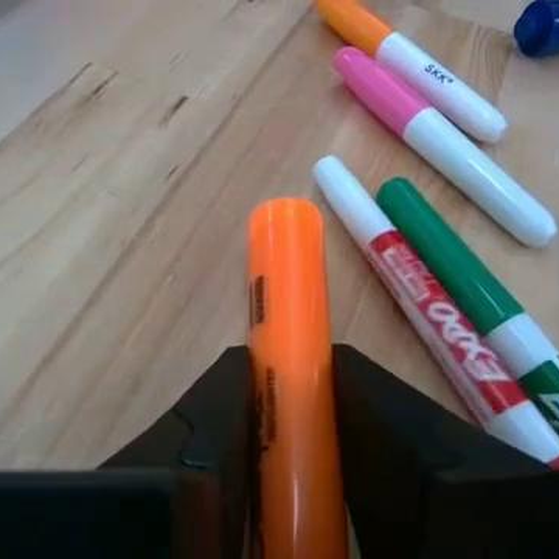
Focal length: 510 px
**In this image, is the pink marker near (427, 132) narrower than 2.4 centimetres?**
yes

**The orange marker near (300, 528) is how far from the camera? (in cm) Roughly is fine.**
8 centimetres

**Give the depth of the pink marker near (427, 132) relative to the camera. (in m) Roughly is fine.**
0.15 metres

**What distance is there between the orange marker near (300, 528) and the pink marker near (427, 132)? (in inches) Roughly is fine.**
4 inches

